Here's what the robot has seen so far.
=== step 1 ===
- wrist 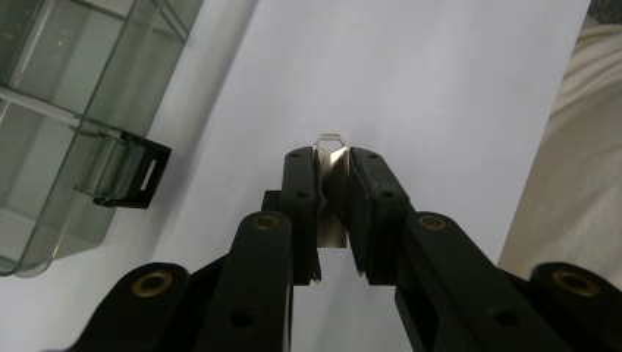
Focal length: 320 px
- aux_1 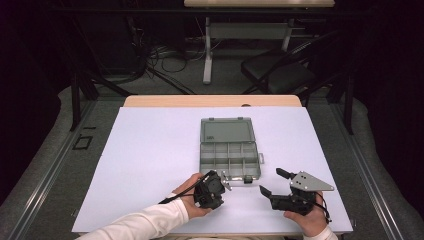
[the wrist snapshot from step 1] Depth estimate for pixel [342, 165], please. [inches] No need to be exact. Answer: 4 inches.
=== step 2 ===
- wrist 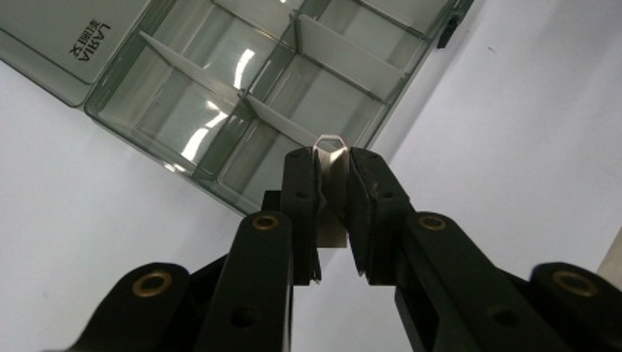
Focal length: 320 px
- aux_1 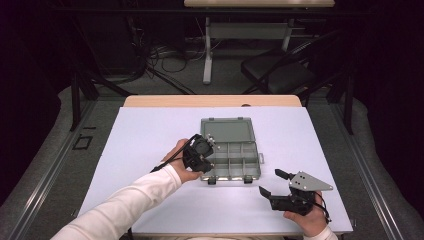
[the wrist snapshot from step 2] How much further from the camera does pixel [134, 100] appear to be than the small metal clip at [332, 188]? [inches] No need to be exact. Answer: 4 inches.
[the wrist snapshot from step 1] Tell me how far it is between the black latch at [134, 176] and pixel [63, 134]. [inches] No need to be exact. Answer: 2 inches.
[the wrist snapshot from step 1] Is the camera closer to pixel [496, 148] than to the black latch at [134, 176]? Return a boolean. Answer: False
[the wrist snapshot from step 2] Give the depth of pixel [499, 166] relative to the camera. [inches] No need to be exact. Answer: 8 inches.
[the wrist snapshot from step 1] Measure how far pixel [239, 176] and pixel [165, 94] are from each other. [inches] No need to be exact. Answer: 2 inches.
